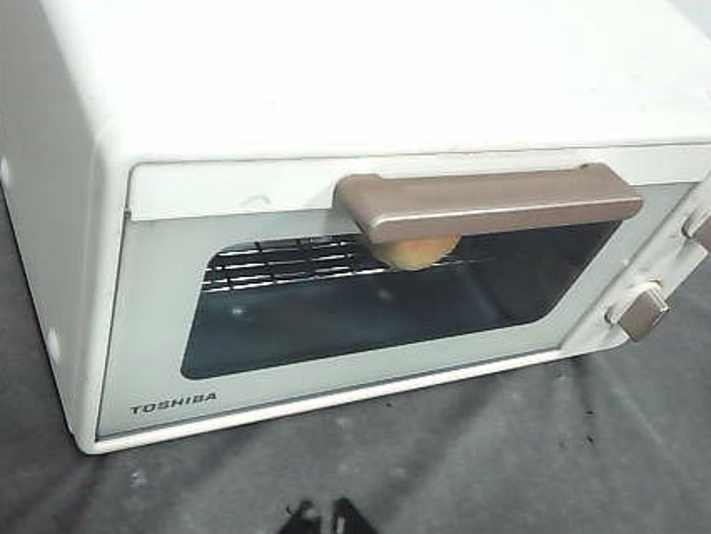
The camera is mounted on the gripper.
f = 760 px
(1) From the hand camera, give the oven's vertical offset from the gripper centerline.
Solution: up by 27mm
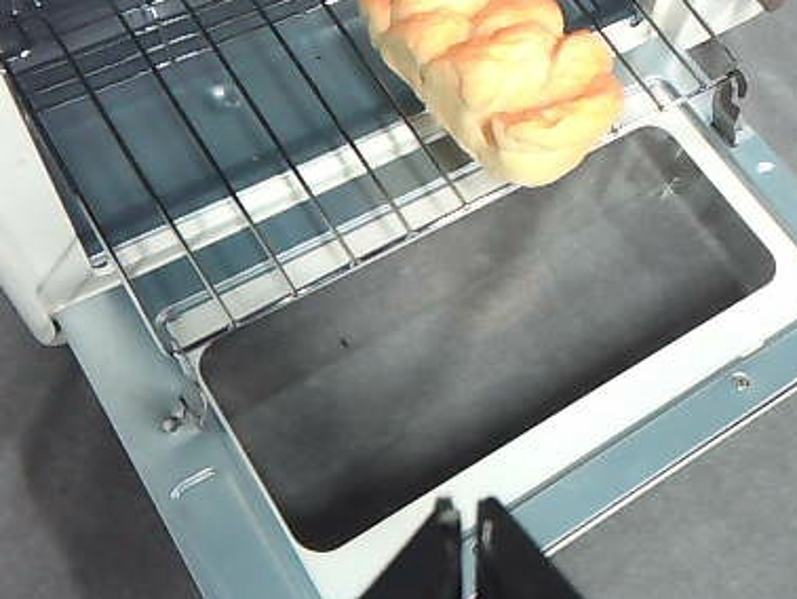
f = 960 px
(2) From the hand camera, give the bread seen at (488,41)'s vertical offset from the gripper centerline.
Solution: up by 41mm
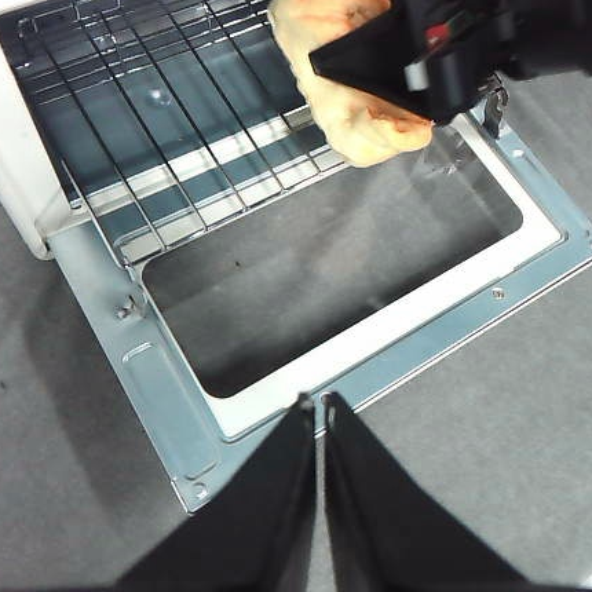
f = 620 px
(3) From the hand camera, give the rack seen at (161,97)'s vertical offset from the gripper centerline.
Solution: up by 31mm
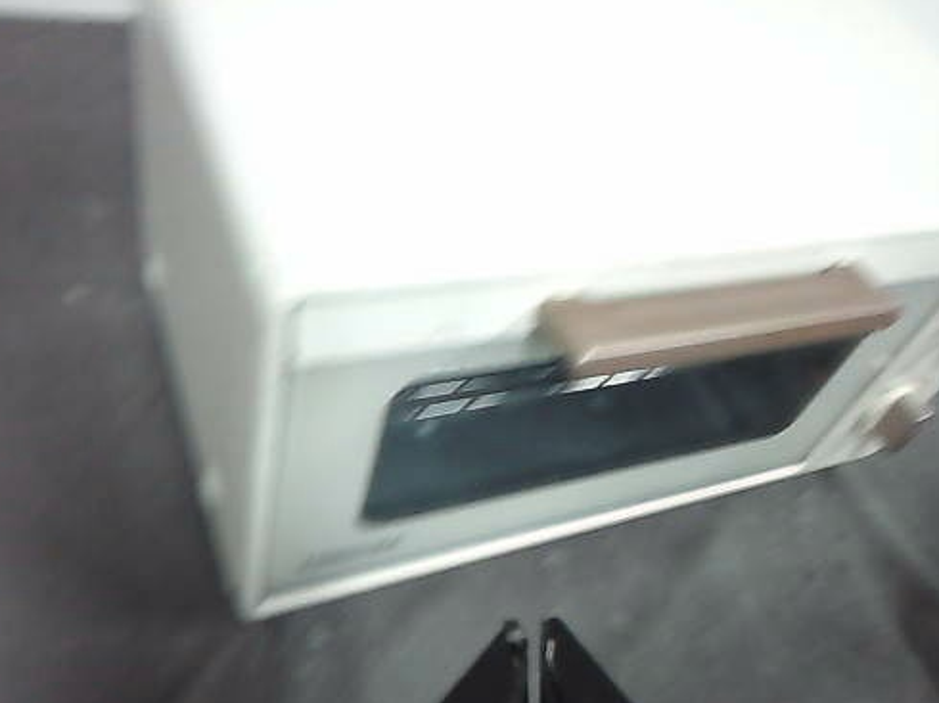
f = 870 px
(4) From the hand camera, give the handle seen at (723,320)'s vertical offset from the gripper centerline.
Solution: up by 10mm
